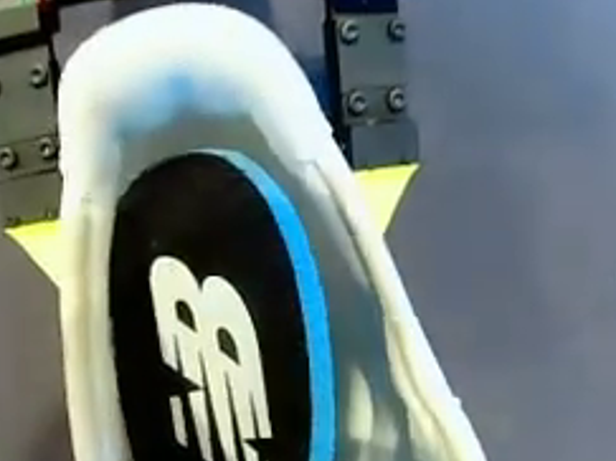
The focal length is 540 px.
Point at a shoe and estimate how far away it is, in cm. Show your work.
Pixel: (221, 226)
Endpoints: (64, 362), (419, 324)
Span in pixels = sqrt((419 - 64)^2 + (362 - 324)^2) = 357 px
Actual span ≈ 7.8 cm
Distance = focal length * actual span / span in pixels = 540 * 7.8 / 357 = 11.8 cm
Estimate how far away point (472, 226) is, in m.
0.207
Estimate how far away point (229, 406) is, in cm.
11.4
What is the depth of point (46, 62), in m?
0.120
